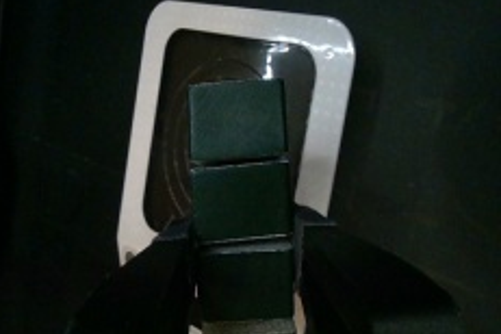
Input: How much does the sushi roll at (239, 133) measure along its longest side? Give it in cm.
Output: 3.5cm.
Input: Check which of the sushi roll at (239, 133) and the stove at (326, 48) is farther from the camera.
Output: The stove.
